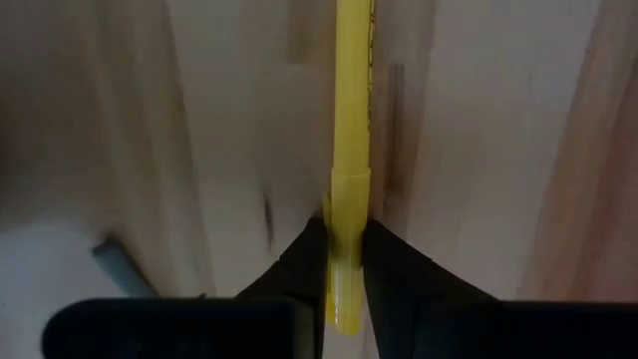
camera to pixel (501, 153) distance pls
9.6 centimeters
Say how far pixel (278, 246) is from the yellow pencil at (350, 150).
4.3 centimeters
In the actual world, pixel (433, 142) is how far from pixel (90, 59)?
9.6 centimeters
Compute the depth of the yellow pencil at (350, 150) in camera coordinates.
8.8 centimeters
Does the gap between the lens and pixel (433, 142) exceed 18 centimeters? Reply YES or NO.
NO
